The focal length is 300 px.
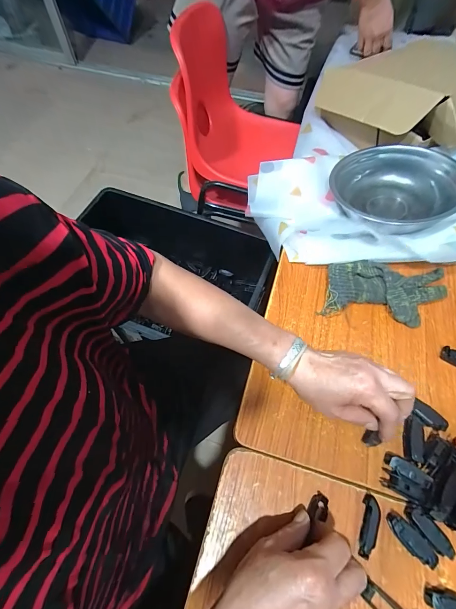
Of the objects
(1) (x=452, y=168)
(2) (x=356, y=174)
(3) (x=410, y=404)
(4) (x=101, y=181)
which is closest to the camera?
(3) (x=410, y=404)

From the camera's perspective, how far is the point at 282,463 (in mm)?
343

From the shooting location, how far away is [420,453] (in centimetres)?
34.4

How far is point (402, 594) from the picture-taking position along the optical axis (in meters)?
0.291

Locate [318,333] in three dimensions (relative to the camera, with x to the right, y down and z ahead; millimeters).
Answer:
(130, 42, 427)

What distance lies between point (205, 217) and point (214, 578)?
2.672 ft

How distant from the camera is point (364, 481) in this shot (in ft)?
1.106

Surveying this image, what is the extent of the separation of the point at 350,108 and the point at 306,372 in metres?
0.547

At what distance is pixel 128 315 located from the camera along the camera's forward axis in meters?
0.347

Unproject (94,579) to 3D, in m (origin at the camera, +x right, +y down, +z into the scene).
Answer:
(-0.117, 0.240, 0.259)

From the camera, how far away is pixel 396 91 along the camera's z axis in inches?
21.41

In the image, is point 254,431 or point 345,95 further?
point 345,95

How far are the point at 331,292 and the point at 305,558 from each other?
0.313m

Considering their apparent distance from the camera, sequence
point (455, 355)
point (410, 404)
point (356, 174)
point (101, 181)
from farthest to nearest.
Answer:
point (101, 181), point (356, 174), point (455, 355), point (410, 404)

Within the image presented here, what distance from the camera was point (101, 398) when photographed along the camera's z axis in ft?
0.902

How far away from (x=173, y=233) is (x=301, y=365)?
80.9 cm

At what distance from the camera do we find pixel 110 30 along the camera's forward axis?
1930 millimetres

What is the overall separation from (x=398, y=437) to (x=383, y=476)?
52mm

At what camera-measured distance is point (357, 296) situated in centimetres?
43.7

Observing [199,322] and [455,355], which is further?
[455,355]

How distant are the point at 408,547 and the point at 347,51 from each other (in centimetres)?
108.4

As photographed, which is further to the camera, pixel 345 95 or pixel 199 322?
pixel 345 95

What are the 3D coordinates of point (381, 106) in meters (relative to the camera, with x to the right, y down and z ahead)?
(0.295, -0.379, 0.570)
